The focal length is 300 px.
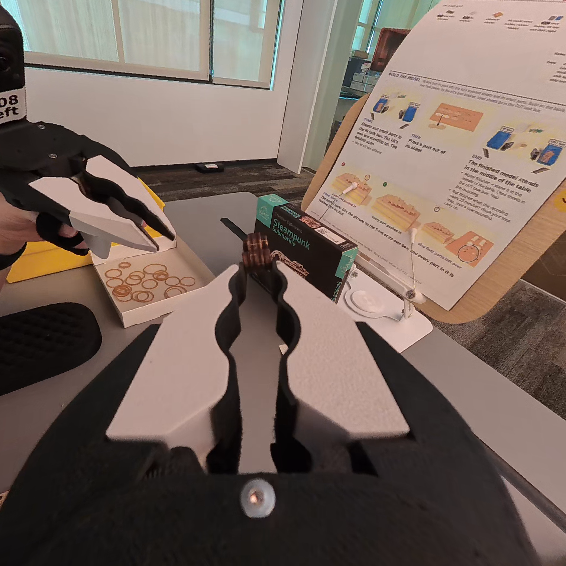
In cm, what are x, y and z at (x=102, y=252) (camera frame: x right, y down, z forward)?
(-15.8, -2.6, 25.0)

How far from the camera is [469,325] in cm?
183.1

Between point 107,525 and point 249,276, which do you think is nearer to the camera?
point 107,525

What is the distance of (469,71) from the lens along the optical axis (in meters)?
0.404

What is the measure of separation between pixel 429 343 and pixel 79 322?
58.3 cm

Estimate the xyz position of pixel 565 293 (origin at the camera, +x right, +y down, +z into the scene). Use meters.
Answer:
(1.955, 0.078, 2.239)

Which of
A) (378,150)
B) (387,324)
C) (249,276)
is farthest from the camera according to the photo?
(249,276)

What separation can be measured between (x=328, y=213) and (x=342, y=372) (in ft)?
1.540

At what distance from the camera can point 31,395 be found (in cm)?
34.2

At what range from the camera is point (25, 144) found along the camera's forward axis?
0.749 ft

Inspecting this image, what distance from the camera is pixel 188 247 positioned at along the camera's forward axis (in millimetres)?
657

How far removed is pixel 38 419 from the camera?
0.324m

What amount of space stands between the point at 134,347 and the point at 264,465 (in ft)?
1.057

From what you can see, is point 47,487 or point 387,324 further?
point 387,324

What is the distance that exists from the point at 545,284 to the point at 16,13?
159.47 inches

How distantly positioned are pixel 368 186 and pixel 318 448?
471 millimetres

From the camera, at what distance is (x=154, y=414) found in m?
0.065

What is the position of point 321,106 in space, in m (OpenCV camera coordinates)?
(0.403, -1.946, 3.394)

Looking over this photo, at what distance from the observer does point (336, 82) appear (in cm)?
327.0

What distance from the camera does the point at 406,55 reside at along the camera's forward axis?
455mm

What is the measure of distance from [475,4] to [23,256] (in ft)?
2.475

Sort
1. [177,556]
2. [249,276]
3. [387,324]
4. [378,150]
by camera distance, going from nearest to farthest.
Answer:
[177,556], [378,150], [387,324], [249,276]

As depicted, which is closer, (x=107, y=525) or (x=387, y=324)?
(x=107, y=525)
